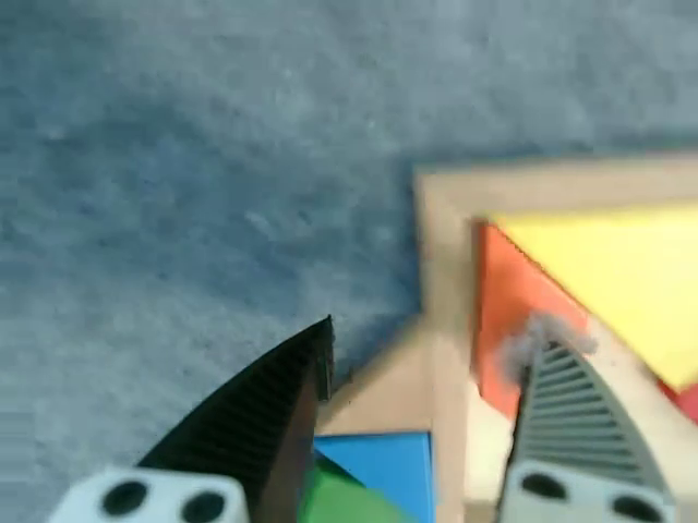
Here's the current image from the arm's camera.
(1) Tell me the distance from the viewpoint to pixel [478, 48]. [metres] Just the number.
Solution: 0.093
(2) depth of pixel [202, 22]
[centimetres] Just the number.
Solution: 9.4
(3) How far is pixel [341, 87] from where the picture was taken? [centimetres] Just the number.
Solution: 9.7
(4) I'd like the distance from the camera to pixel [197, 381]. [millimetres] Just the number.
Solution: 136
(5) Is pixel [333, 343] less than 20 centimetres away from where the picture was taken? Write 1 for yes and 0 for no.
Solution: 1
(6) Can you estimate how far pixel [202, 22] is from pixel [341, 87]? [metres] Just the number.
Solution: 0.029
